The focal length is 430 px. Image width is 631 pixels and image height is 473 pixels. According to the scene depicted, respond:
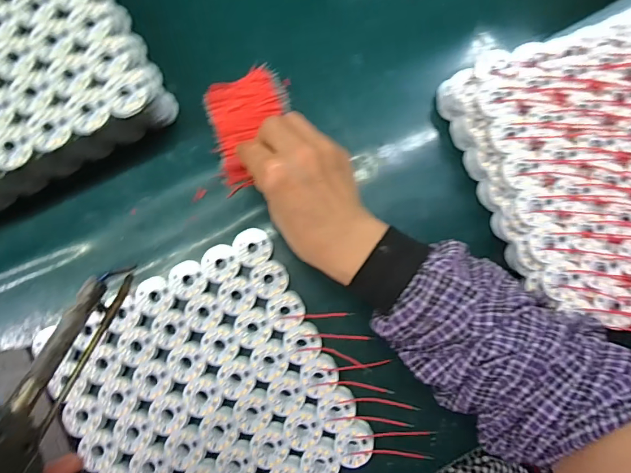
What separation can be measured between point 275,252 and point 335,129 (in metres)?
0.127

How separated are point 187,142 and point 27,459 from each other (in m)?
0.271

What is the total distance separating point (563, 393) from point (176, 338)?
286 mm

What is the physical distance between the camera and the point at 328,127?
0.397 metres

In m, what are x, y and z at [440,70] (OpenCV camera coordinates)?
(0.114, -0.151, 0.404)

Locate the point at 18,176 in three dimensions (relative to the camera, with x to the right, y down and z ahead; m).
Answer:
(-0.233, -0.047, 0.332)

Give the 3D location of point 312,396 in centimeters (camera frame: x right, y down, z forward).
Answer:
(-0.3, 13.4, 34.4)

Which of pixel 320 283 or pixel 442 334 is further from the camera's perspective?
pixel 320 283

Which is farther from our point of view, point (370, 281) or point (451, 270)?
point (370, 281)

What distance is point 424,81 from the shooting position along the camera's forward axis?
40.4 cm

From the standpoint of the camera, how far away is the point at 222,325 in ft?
1.157

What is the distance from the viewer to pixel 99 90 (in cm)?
32.3

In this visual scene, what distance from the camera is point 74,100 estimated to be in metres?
0.321

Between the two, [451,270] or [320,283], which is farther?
[320,283]

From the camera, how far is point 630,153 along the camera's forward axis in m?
0.345

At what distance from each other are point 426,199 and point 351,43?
16.1cm

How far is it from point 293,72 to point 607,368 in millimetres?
345

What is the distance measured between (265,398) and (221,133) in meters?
0.229

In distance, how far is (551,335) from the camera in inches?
11.18

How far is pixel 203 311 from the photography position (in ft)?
1.169

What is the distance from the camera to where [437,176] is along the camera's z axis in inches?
15.74
